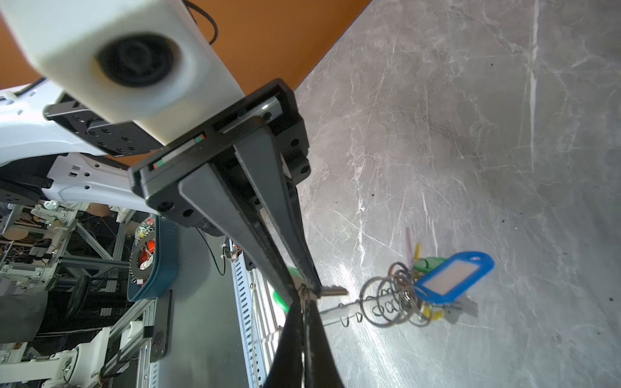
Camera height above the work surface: 33 cm.
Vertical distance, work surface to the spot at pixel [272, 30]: 12 cm.
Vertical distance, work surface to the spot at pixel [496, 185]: 0 cm.
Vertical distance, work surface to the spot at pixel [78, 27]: 34 cm.
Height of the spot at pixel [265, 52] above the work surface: 10 cm.
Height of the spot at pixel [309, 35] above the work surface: 4 cm.
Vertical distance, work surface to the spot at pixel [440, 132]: 0 cm.
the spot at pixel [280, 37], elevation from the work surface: 9 cm.
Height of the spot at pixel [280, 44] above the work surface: 8 cm.
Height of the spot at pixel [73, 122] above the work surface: 33 cm.
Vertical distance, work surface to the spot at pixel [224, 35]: 19 cm.
